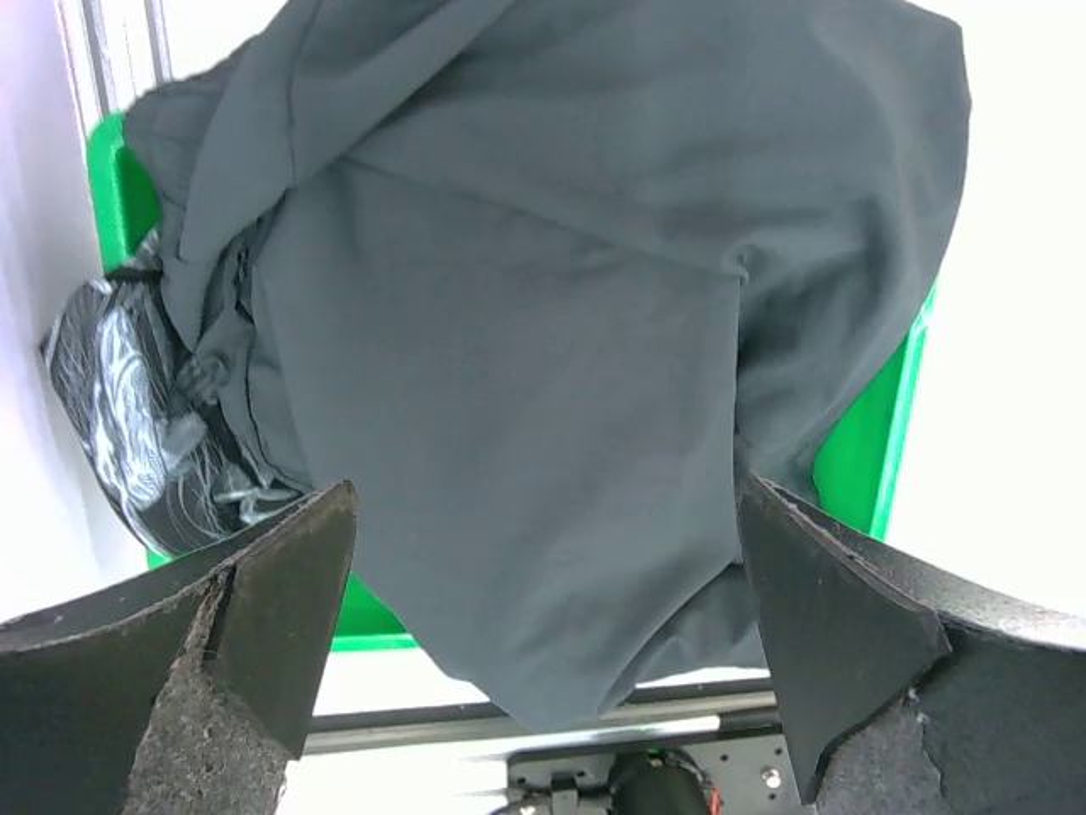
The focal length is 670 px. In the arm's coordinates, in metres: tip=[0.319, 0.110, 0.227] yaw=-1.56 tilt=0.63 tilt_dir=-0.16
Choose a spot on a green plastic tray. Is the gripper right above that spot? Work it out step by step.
Green plastic tray: pixel (857, 462)
Spot straight below the gripper: (512, 380)
Error right in the picture ≈ 0.193 m
Error up in the picture ≈ -0.068 m
Picture right, in the arm's axes = (cos(yaw), sin(yaw)) = (cos(-1.56), sin(-1.56)) = (0.011, -1.000)
Picture up, in the arm's axes = (-sin(yaw), cos(yaw)) = (1.000, 0.011)
Move = error right × picture right + error up × picture up = 0.193 × (0.011, -1.000) + (-0.068) × (1.000, 0.011) = (-0.066, -0.194) m
Target = tip + move = (0.319, 0.110) + (-0.066, -0.194) = (0.253, -0.084) m
Distance to move = √((-0.066)² + (-0.194)²) = 0.205 m
Lined up (within 0.02 m)? 0.205 ≥ 0.02, so no
